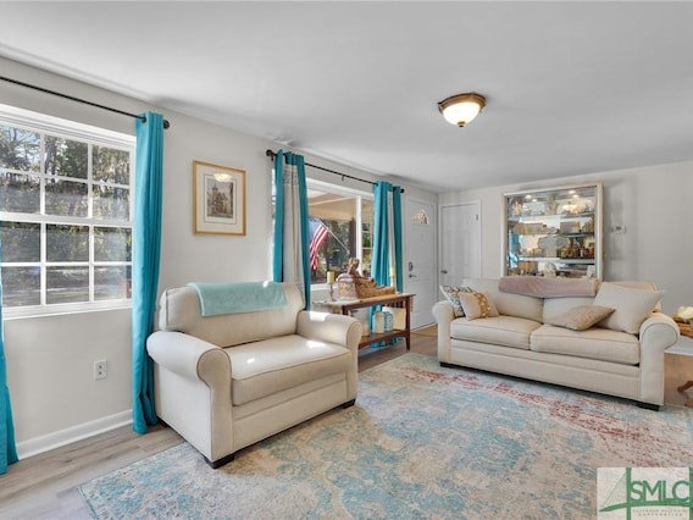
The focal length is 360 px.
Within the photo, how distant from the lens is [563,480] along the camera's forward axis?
6.20 ft

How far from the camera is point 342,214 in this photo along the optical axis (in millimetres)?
4728

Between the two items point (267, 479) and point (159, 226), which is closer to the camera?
point (267, 479)

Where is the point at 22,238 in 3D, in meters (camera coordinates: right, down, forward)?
(-1.98, -0.13, 2.14)

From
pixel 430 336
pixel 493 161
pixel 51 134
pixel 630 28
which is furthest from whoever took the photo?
pixel 430 336

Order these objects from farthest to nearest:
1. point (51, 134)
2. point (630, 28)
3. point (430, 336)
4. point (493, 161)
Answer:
1. point (430, 336)
2. point (493, 161)
3. point (51, 134)
4. point (630, 28)

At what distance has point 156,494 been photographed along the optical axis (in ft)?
5.65

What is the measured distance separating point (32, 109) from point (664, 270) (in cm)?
639

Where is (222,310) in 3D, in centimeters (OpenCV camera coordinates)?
(-90, 37, 260)

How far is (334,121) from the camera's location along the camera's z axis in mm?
3028

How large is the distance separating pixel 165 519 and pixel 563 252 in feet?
17.5

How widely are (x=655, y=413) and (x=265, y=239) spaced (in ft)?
11.0

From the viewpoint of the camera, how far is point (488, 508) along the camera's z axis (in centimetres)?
167

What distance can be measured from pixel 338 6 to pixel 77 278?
2297 mm

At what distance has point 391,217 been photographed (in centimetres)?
502

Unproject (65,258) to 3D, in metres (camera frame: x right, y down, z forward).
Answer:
(-1.85, -0.01, 2.30)

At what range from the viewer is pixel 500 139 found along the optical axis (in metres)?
3.58

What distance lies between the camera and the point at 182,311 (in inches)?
94.7

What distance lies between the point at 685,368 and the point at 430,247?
3411 mm

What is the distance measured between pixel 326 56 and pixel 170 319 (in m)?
1.90

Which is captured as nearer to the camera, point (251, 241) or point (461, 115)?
point (461, 115)

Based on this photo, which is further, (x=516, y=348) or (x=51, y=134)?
(x=516, y=348)

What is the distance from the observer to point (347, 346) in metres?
2.71
